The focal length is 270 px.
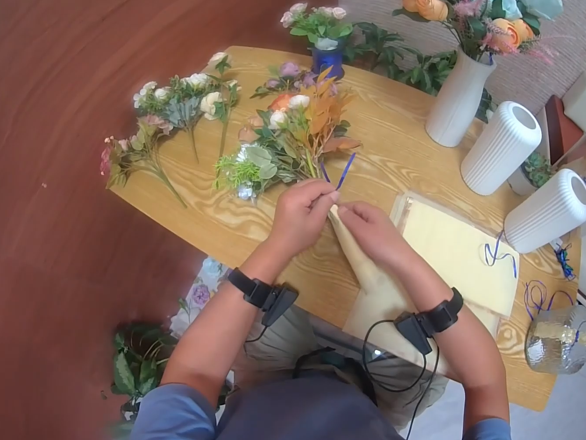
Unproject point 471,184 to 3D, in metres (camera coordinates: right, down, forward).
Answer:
(0.366, -0.079, 0.465)

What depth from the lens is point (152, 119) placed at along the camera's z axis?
0.541 metres

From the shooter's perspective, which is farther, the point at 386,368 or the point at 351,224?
the point at 386,368

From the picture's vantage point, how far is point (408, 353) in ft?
1.219

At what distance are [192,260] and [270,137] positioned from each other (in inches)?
35.61

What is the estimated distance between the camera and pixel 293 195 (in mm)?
362

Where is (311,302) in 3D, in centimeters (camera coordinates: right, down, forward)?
(3.1, 13.5, 42.9)

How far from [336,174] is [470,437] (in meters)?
0.487

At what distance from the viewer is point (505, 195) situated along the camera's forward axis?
0.457 metres

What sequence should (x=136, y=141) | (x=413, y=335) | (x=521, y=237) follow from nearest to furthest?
(x=413, y=335) < (x=521, y=237) < (x=136, y=141)

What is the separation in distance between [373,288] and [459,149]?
15.39 inches

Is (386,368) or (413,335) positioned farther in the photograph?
(386,368)

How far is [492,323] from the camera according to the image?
362 millimetres

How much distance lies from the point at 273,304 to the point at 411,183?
342 mm

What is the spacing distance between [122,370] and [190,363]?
74.5 cm

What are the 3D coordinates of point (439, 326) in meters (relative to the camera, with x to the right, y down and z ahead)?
(0.197, 0.140, 0.303)

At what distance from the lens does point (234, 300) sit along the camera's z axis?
0.353 metres

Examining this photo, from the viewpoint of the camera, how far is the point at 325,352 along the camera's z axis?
630 millimetres

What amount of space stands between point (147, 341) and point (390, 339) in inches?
40.41

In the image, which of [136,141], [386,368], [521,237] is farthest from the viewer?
[136,141]

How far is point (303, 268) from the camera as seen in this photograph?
0.453 m

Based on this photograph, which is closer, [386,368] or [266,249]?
[266,249]

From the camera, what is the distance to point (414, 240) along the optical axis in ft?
1.458
